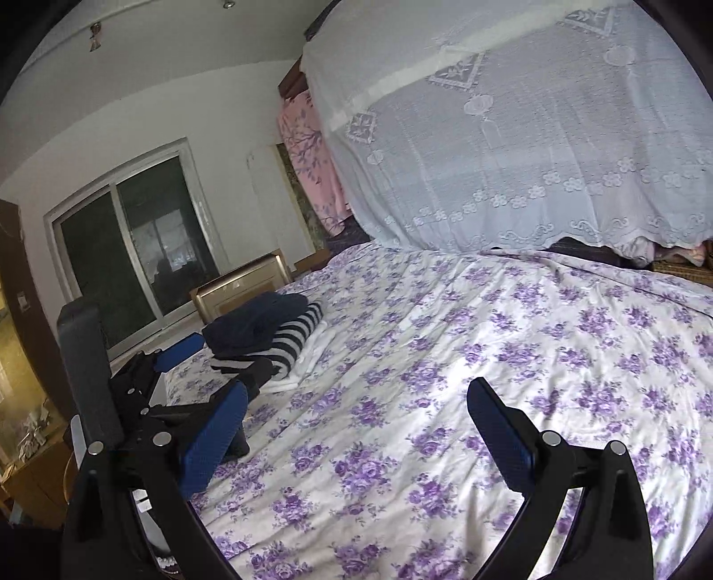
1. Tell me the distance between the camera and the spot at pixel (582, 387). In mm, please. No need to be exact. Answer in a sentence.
Measured from the camera, the spot at pixel (582, 387) is 268 millimetres away.
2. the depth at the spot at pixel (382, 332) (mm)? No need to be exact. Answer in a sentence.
The distance from the camera to the spot at pixel (382, 332) is 573 millimetres.
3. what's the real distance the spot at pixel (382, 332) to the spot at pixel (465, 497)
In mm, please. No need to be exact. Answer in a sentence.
The 3D distance between the spot at pixel (382, 332) and the spot at pixel (465, 497) comes to 387 millimetres.
